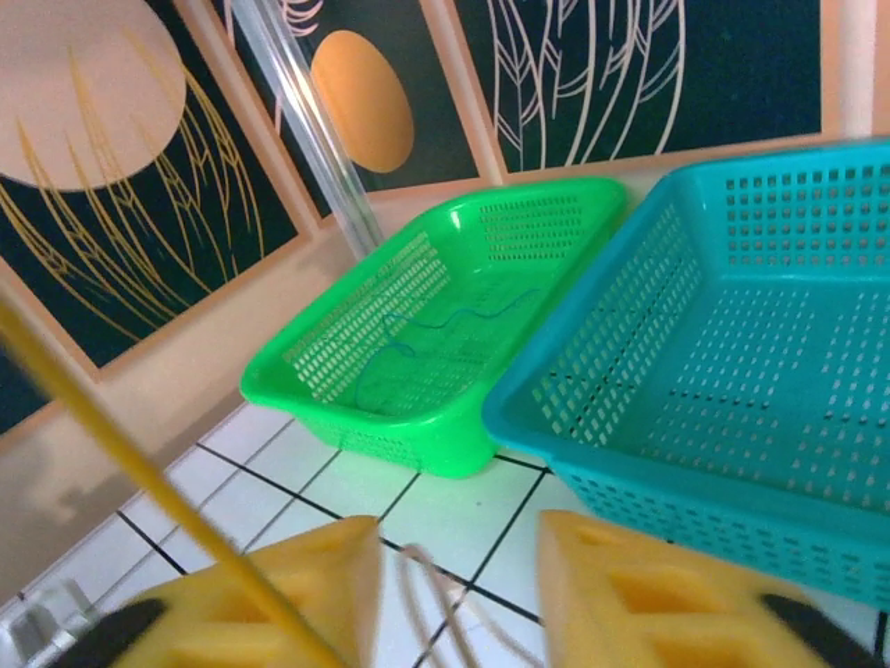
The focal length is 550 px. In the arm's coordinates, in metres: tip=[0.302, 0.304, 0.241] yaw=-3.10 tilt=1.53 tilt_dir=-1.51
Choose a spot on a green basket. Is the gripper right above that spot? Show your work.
Green basket: pixel (417, 452)
Spot straight below the gripper: below the image
Gap right in the image ≈ -0.090 m
Gap up in the image ≈ 0.245 m
Image right, in the arm's axes = (cos(yaw), sin(yaw)) = (cos(-3.10), sin(-3.10)) = (-0.999, -0.042)
Image up, in the arm's axes = (-sin(yaw), cos(yaw)) = (0.042, -0.999)
Move = gap right × image right + gap up × image up = -0.090 × (-0.999, -0.042) + 0.245 × (0.042, -0.999) = (0.100, -0.241) m
Goal = tip + move = (0.302, 0.304) + (0.100, -0.241) = (0.402, 0.063) m
Length of the move = √(0.100² + (-0.241)²) = 0.261 m
Lined up (within 0.02 m)? 0.261 ≥ 0.02, so no
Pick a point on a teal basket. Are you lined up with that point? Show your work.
Teal basket: pixel (668, 350)
Spot straight below the gripper: below the image
Gap right in the image ≈ 0.112 m
Gap up in the image ≈ 0.320 m
Image right, in the arm's axes = (cos(yaw), sin(yaw)) = (cos(-3.10), sin(-3.10)) = (-0.999, -0.042)
Image up, in the arm's axes = (-sin(yaw), cos(yaw)) = (0.042, -0.999)
Move = gap right × image right + gap up × image up = 0.112 × (-0.999, -0.042) + 0.320 × (0.042, -0.999) = (-0.098, -0.324) m
Goal = tip + move = (0.302, 0.304) + (-0.098, -0.324) = (0.204, -0.020) m
Length of the move = √((-0.098)² + (-0.324)²) = 0.338 m
Lined up (within 0.02 m)? 0.338 ≥ 0.02, so no
